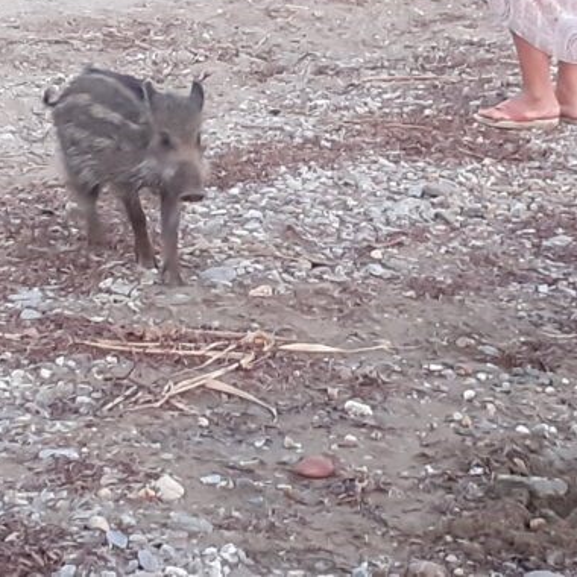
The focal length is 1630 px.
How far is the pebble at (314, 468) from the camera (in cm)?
400.4
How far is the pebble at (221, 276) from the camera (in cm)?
540.2
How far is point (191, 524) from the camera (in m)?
3.693
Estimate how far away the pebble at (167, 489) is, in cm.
385.0
